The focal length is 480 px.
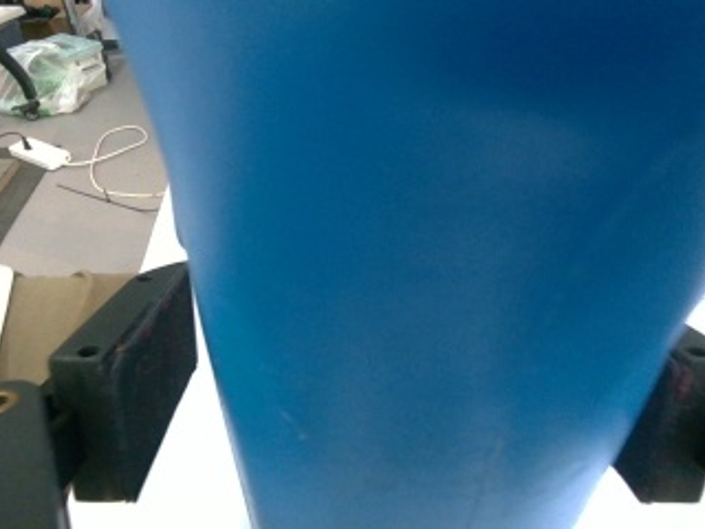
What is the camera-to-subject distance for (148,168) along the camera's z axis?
147.9 centimetres

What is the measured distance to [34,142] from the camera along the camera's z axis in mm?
1495

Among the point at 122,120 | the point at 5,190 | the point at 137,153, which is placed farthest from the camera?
the point at 122,120

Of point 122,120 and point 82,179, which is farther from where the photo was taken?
point 122,120

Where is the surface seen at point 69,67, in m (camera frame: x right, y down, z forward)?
(-1.068, -0.745, 1.721)

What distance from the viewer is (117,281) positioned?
346mm

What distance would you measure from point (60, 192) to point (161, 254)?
1.380 meters

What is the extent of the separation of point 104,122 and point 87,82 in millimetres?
266

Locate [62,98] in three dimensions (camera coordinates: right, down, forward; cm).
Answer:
(-107.4, -61.7, 169.1)

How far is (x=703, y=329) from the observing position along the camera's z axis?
0.213 meters

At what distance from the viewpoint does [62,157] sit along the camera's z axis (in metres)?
1.459

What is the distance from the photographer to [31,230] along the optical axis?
122.1 centimetres

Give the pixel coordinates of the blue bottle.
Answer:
(446, 241)

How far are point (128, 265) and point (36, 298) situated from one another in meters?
0.908

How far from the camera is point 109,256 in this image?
1.164 meters

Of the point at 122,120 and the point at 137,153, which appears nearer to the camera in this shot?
the point at 137,153

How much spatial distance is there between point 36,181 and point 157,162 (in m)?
0.360

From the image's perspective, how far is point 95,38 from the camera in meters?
2.085
